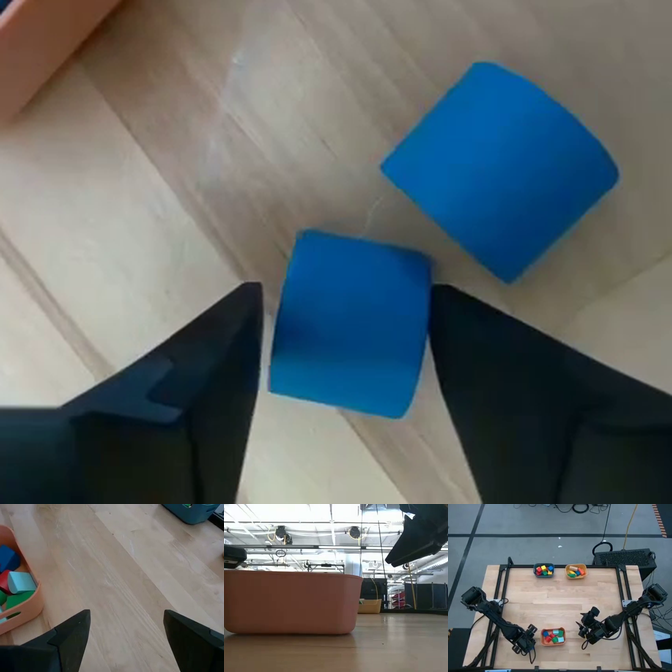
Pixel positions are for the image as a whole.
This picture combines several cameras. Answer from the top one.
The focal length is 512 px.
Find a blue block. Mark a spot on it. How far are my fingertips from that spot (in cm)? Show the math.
Where the fingertips would meet: at (347, 315), depth ≈ 11.0 cm
Blue block: at (351, 323), depth ≈ 10.0 cm
Ahead = object depth - fingertip depth = 10.0 - 11.0 = -1.0 cm
Right of the fingertips ≈ 0.0 cm
Down from the fingertips ≈ 0.0 cm
Distance = √(ahead² + right² + down²) = √((-1.0)² + 0.0² + 0.0²) = 1.0 cm
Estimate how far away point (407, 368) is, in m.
0.099
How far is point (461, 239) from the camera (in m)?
0.097
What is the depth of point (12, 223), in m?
0.127
